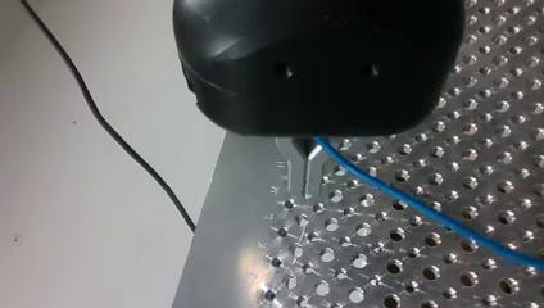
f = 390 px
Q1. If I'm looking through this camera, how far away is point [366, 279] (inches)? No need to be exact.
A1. 9

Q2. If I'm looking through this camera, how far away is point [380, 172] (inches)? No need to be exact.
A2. 10

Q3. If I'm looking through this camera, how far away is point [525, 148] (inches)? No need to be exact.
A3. 10

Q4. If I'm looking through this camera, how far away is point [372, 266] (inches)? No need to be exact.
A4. 9

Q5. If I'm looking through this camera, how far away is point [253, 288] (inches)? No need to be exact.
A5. 10

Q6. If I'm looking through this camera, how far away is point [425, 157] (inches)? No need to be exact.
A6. 10

